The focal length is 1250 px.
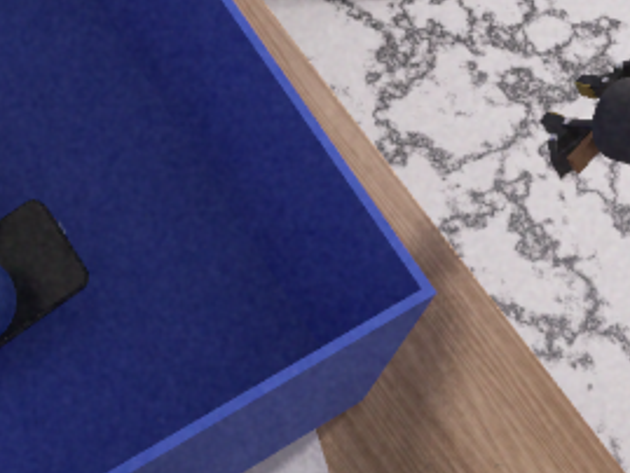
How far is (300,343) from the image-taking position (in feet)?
2.88

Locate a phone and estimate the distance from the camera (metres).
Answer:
[33, 282], 0.819 metres

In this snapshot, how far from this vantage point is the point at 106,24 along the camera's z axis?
3.122 ft

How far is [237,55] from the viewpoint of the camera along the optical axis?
742 mm

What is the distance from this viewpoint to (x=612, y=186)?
192.6cm
